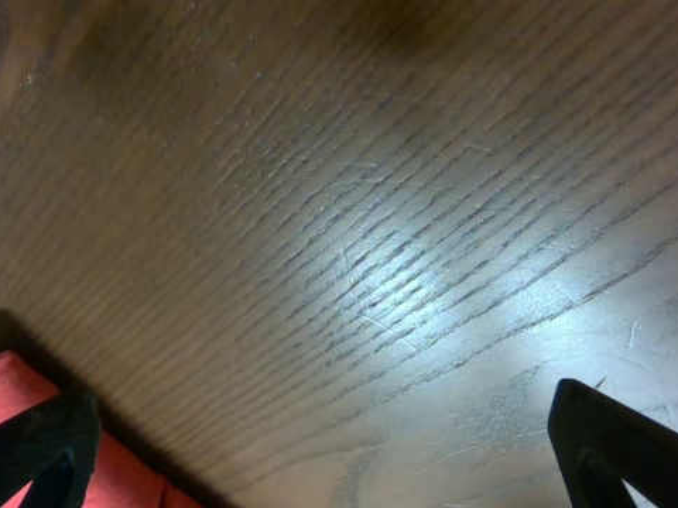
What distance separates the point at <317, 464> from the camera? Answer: Approx. 8.1in
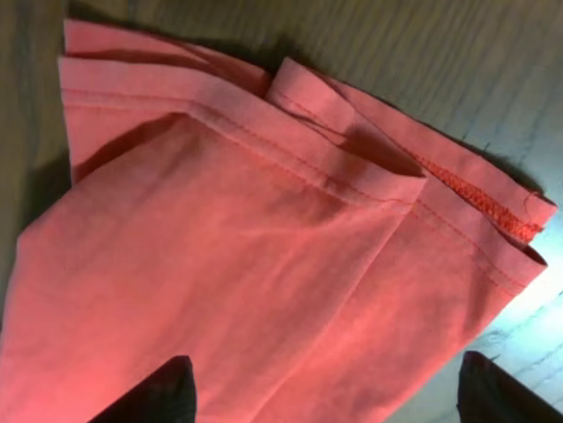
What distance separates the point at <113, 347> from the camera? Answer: Approx. 9.4in
